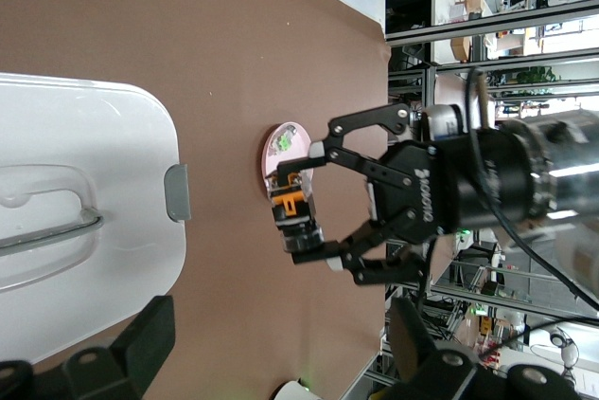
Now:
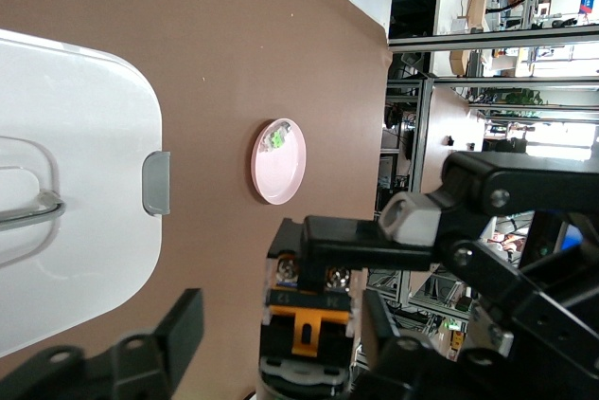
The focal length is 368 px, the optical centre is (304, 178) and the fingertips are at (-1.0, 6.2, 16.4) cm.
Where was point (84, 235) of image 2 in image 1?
[121, 242]
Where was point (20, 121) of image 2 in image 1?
[61, 150]
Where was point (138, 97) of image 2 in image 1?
[155, 119]
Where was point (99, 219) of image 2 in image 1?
[132, 228]
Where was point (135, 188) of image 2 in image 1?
[160, 198]
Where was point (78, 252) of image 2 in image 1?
[117, 257]
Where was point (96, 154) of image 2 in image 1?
[124, 173]
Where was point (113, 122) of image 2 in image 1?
[135, 143]
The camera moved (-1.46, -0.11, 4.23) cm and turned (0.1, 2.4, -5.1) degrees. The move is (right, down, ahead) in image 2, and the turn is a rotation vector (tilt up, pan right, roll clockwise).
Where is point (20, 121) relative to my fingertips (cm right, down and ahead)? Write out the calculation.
Same point in image 1: (61, 150)
Lens distortion: small
Corrected for the turn = (61, 150) rotated by (-0.1, -2.4, 5.1) degrees = (42, 127)
Shift in x = 42 − 20 = 22 px
Pixels from centre = 42 − 304 = -262 px
Depth = (focal length × move right − pixels from centre × move ahead) / shift = (368 × (-1.46) − (-262) × 4.23) / 22 = (-537.28 − (-1108.26)) / 22 = 570.98 / 22 = 26.0 cm
Right of the camera ≈ -20.4 cm
Down from the camera ≈ -4.0 cm
From the fingertips = (right, down, depth) − fingertips = (-20.4, -4.0, 26.0) − (-1.0, 6.2, 16.4) = (-19.4, -10.2, 9.6) cm
Between the fingers? no
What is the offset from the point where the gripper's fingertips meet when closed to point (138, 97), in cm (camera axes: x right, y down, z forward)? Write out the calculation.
Same point in image 1: (155, 119)
Lens distortion: small
Corrected for the turn = (155, 119) rotated by (-0.1, -2.4, 5.1) degrees = (143, 105)
Shift in y = 105 − 97 = 8 px, too small to triangulate
Depth ≈ 33.7 cm
Right of the camera ≈ -15.4 cm
Down from the camera ≈ -7.5 cm
From the fingertips = (right, down, depth) − fingertips = (-15.4, -7.5, 33.7) − (-1.0, 6.2, 16.4) = (-14.4, -13.7, 17.3) cm
Between the fingers? no
